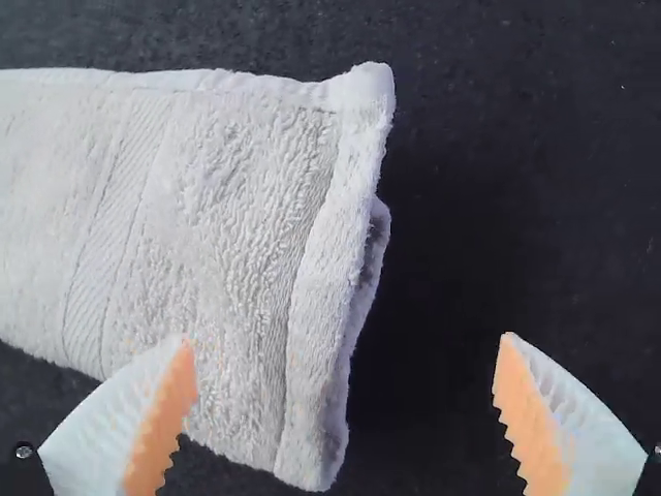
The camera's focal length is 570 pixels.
<question>Depth estimate for the towel at (208,249), please. Use centimetres. Round it.</question>
<answer>14 centimeters</answer>
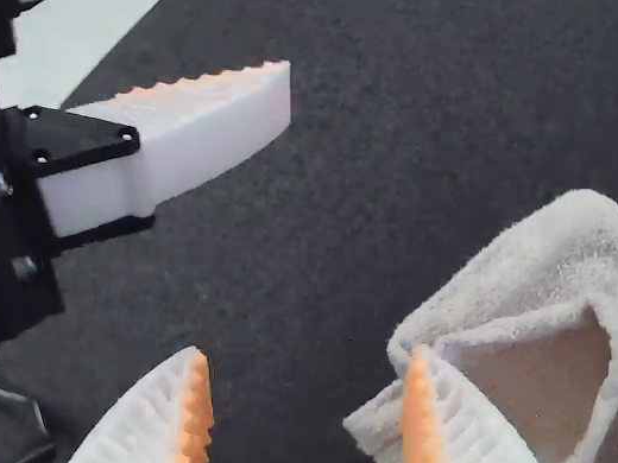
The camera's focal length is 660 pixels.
<question>Depth estimate for the surface at (277,4), please. Use centimetres. Round it.</question>
<answer>35 centimeters</answer>
